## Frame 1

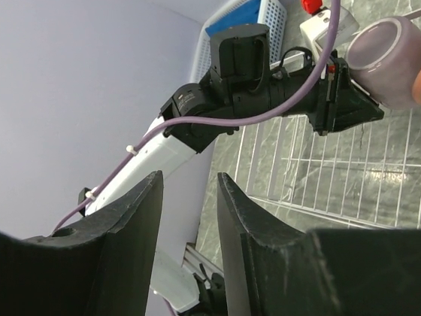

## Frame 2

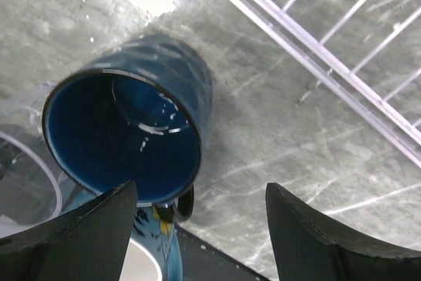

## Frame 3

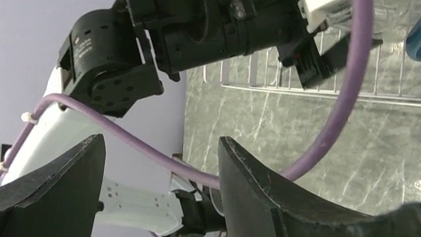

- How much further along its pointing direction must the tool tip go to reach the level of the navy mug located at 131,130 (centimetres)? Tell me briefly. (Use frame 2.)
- Roughly 8.1 centimeters ahead of the tips.
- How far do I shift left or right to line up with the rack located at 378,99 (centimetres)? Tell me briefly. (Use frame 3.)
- Just about 25.2 centimeters to the right.
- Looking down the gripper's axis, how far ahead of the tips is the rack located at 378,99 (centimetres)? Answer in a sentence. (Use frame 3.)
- It's 18.6 centimeters.
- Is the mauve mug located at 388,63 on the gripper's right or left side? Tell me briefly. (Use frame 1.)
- The mauve mug located at 388,63? right.
